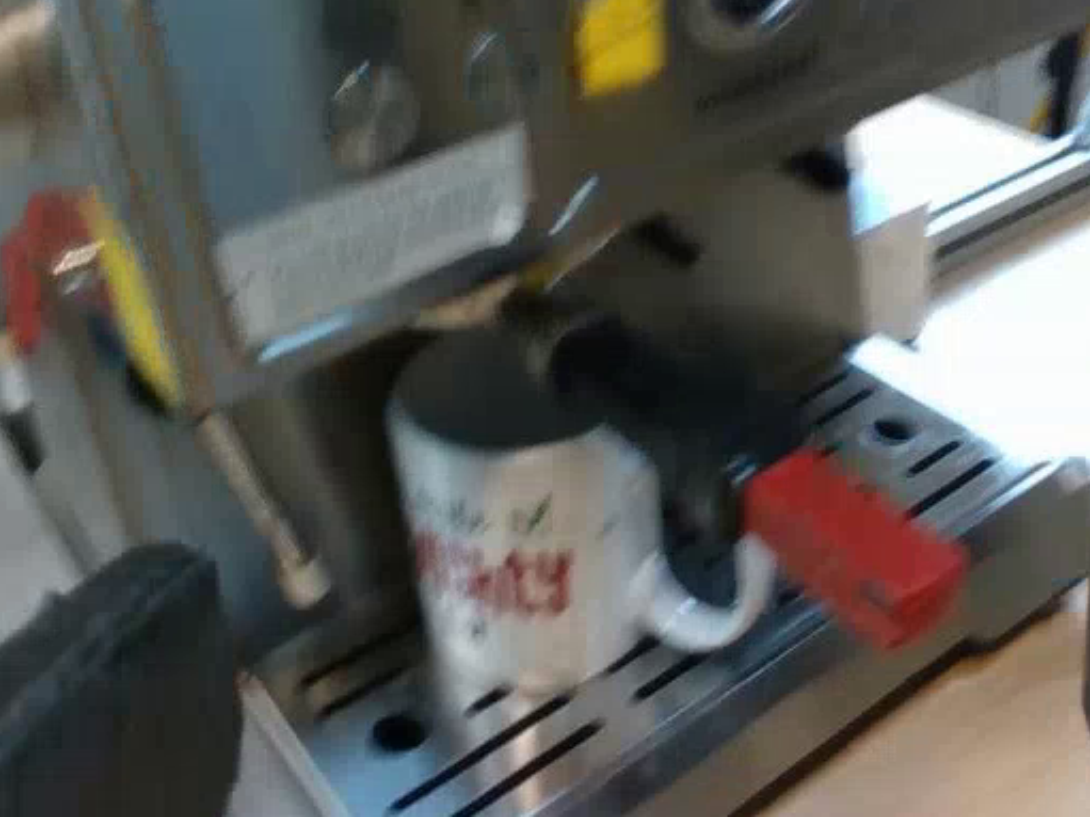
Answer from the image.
### in the photo, does the red-ended holder handle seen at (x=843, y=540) have to go down or up to get to the white instruction label?
up

### Can you tell me if the white instruction label is right or left of the mug in this shot?
left

### Taking the white instruction label as the fixed target, in which direction, right or left, must the red-ended holder handle travel within the frame?
left

### With the mug as the destination, does the steel espresso machine seen at (x=316, y=103) travel closer to the camera or farther from the camera?
farther

